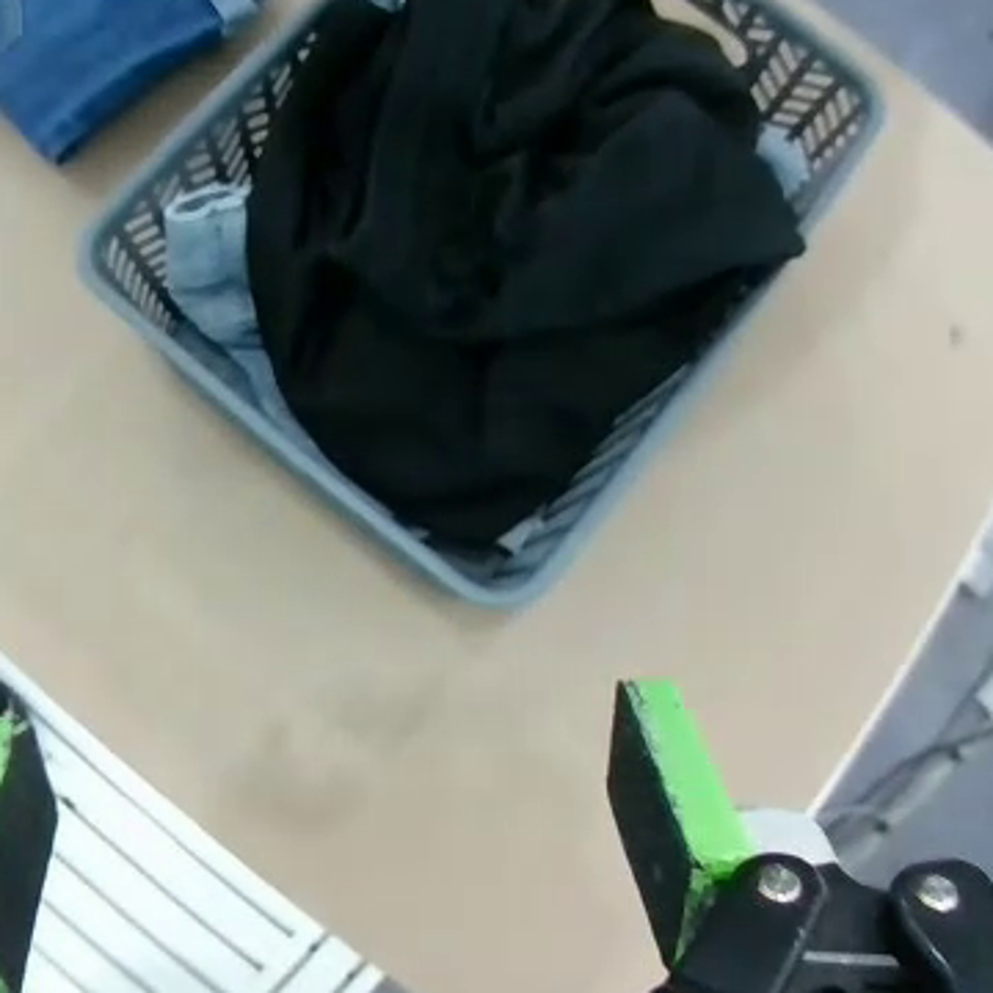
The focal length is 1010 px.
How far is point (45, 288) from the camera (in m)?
0.499
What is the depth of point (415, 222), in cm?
37.5
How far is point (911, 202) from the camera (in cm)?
52.2
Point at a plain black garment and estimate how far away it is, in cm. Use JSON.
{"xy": [514, 211], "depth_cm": 36.3}
